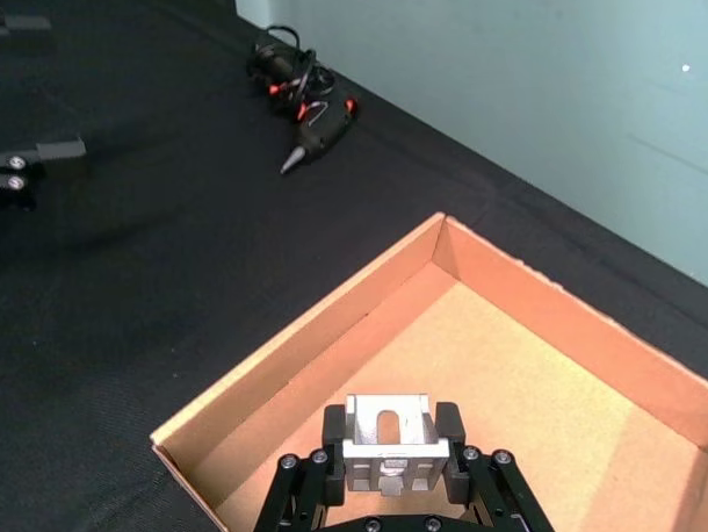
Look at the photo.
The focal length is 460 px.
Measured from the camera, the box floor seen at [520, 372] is 25.9 centimeters away.
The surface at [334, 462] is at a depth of 14.0 centimeters.
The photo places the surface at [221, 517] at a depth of 19.6 centimeters.
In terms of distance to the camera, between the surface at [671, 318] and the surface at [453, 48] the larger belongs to the surface at [453, 48].
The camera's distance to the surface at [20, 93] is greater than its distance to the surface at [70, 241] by 9.9 centimeters.
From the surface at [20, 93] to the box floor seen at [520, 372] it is 45.0 centimeters.
